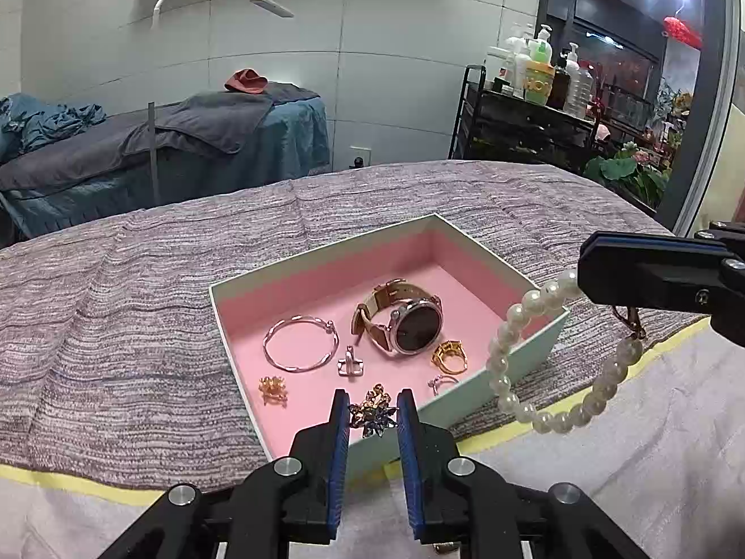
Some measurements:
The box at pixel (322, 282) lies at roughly 27.1 cm from the camera.
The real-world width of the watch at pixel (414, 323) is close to 6.1 cm.
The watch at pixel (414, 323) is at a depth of 22.8 cm.
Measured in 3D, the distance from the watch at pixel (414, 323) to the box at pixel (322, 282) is 8.4 cm.
